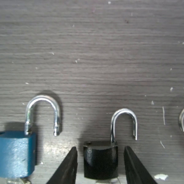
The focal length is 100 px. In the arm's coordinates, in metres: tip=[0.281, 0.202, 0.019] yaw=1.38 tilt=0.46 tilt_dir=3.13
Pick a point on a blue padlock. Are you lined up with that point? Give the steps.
Blue padlock: at (11, 153)
Going straight down, the gripper lands at: (100, 152)
Error right in the picture ≈ -0.079 m
Error up in the picture ≈ 0.001 m
Picture right, in the arm's axes = (cos(yaw), sin(yaw)) = (cos(1.38), sin(1.38)) = (0.190, 0.982)
Picture up, in the arm's axes = (-sin(yaw), cos(yaw)) = (-0.982, 0.190)
Move = error right * picture right + error up * picture up = -0.079 * (0.190, 0.982) + 0.001 * (-0.982, 0.190) = (-0.016, -0.077) m
New position = tip + move = (0.281, 0.202) + (-0.016, -0.077) = (0.265, 0.125) m
Length of the move = sqrt((-0.016)^2 + (-0.077)^2) = 0.079 m
Lined up (within 0.02 m)? 0.079 >= 0.02, so no
